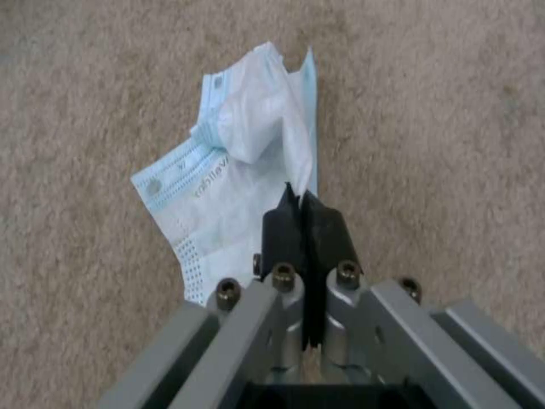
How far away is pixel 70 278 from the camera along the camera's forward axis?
140 millimetres

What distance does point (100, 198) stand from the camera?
0.504 feet

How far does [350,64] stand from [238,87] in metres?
0.076

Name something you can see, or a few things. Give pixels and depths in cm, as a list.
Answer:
- white tissue (261, 119): 13.8 cm
- tissue pack (210, 187): 14.7 cm

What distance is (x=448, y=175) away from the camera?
15.3 cm

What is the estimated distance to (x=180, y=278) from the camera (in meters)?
0.140

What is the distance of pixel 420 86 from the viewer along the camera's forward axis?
0.171 metres

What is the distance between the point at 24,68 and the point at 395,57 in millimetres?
243

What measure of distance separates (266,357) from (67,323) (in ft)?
0.371

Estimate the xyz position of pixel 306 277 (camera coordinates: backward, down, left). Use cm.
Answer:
(-9.8, 1.9, -1.3)

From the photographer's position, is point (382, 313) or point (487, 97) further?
point (487, 97)

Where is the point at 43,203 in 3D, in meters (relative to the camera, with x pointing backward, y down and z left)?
(-0.154, -0.001, 0.127)

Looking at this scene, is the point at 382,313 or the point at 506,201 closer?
the point at 382,313

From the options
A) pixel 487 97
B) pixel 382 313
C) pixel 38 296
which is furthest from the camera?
pixel 487 97

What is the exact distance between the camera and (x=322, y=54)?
0.181 meters

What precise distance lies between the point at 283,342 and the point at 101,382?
9.5 cm

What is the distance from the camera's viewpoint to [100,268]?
141 mm

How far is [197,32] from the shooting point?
190 mm
